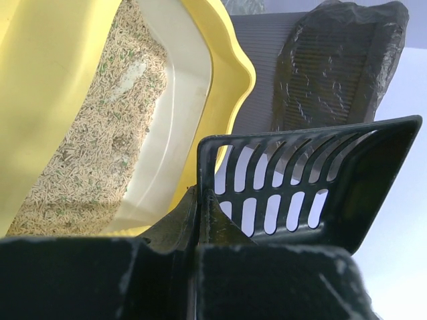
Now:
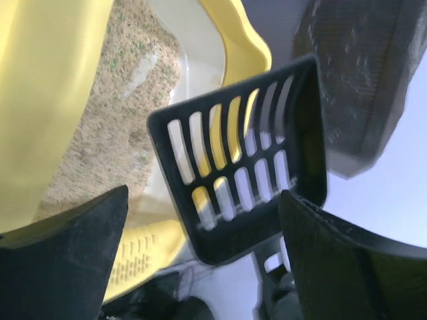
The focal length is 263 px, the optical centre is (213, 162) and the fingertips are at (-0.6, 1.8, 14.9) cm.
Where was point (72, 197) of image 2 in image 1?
[50, 199]
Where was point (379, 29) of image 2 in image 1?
[352, 58]
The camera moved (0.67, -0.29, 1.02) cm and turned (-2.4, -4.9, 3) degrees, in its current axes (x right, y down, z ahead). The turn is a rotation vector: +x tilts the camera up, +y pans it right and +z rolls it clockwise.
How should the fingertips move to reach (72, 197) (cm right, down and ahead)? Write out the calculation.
Same point in image 1: (50, 199)
Lens distortion: small
Without the rotation = (50, 199) rotated by (2.4, 4.9, -3) degrees = (82, 194)
Parallax in x = 82 - 72 = 10 px
Pixels from centre = 82 - 213 = -131 px
Depth = (focal length * move right - pixels from centre * move ahead) / parallax = (263 * 0.67 - (-131) * 1.02) / 10 = (176.21 - (-133.62)) / 10 = 309.83 / 10 = 31.0 cm
Right of the camera ≈ -16.8 cm
Down from the camera ≈ 4.2 cm
From the fingertips = (right, down, depth) - fingertips = (-16.8, 4.2, 31.0) - (-0.6, 1.8, 14.9) = (-16.2, 2.4, 16.1) cm
Is that point where the fingertips would close? no
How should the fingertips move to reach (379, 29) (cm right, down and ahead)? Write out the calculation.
Same point in image 1: (352, 58)
Lens distortion: small
Without the rotation = (352, 58) rotated by (2.4, 4.9, -3) degrees = (379, 31)
Parallax in y = 31 - 29 = 2 px, too small to triangulate
Depth ≈ 27.2 cm
Right of the camera ≈ 17.5 cm
Down from the camera ≈ -13.9 cm
From the fingertips = (right, down, depth) - fingertips = (17.5, -13.9, 27.2) - (-0.6, 1.8, 14.9) = (18.1, -15.7, 12.3) cm
Is that point where the fingertips would close? no
